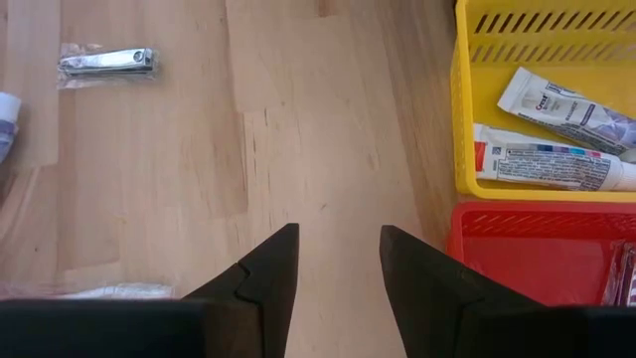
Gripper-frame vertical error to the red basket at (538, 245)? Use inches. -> It's 2.0 inches down.
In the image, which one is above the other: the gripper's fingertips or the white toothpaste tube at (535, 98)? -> In the image, the white toothpaste tube at (535, 98) is above the gripper's fingertips.
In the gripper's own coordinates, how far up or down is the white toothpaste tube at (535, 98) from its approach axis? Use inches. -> It's 1.3 inches up in the gripper's frame.
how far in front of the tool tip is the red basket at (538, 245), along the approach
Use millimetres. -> About 73 millimetres, forward only.
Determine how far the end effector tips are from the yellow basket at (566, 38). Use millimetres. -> approx 197 millimetres
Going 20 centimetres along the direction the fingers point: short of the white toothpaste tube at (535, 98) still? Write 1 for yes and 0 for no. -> 0
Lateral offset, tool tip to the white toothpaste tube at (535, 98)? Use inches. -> Looks like 5.1 inches to the right.
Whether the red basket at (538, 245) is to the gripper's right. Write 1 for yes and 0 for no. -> 1
